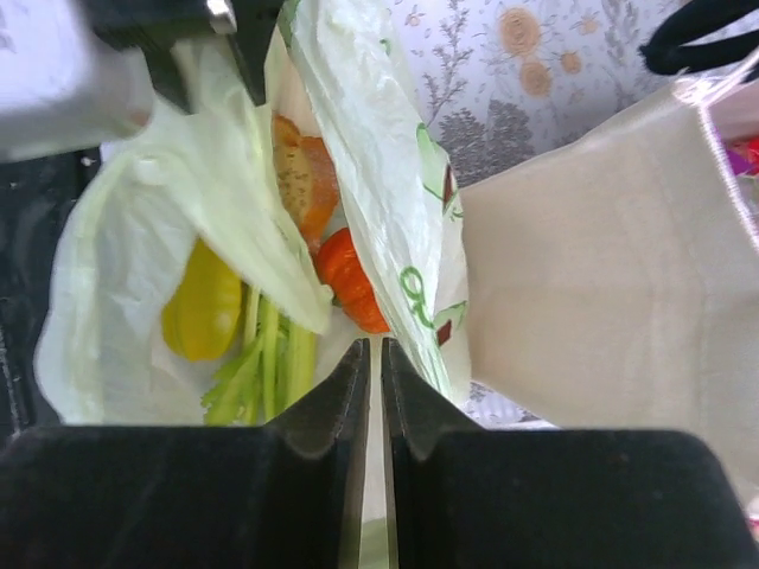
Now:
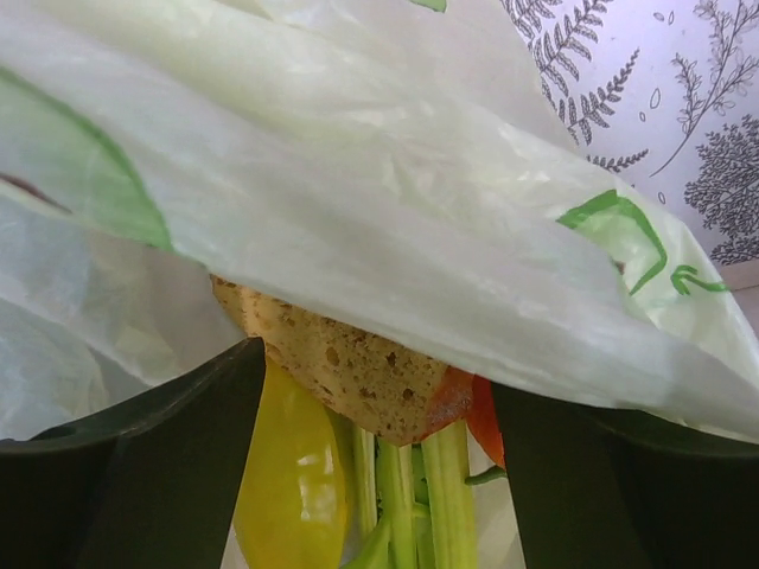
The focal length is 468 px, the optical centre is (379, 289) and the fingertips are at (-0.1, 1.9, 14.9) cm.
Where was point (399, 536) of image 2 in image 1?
[267, 347]
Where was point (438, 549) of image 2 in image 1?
[290, 366]
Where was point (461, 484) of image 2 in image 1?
[308, 332]
